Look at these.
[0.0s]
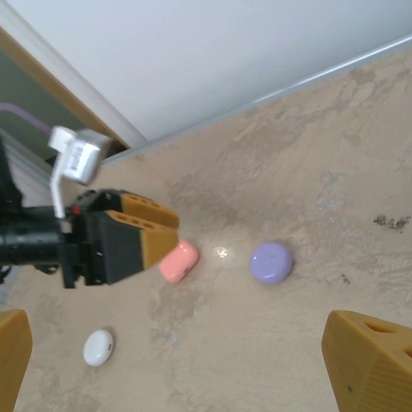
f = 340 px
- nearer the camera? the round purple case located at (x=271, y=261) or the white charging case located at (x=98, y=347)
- I'd say the round purple case.
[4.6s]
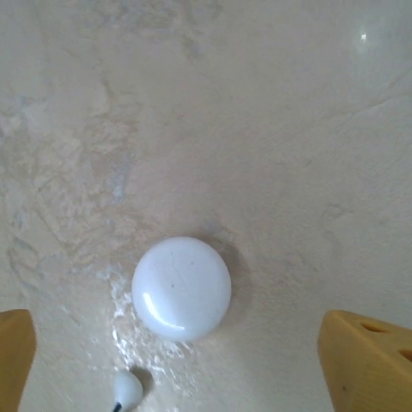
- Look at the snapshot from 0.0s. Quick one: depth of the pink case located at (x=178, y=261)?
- I'd say 472mm.
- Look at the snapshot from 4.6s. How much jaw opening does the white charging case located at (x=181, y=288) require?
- I'd say 48mm.
